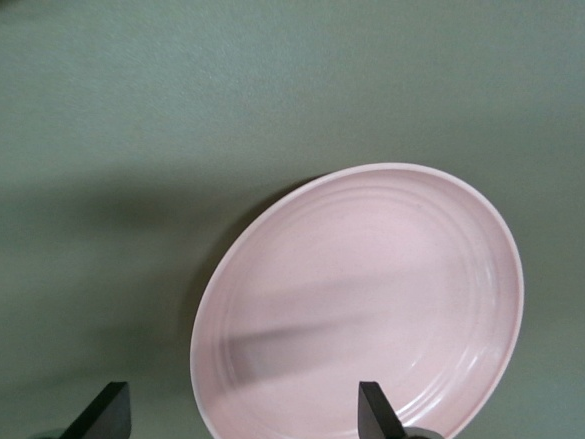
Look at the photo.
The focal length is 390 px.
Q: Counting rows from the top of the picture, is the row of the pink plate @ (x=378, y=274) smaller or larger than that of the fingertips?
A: Smaller.
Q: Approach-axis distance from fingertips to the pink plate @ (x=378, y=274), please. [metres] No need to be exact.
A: ~0.07 m.
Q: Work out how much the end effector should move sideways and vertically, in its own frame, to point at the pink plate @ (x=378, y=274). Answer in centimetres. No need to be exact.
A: 7 cm right; 4 cm up.
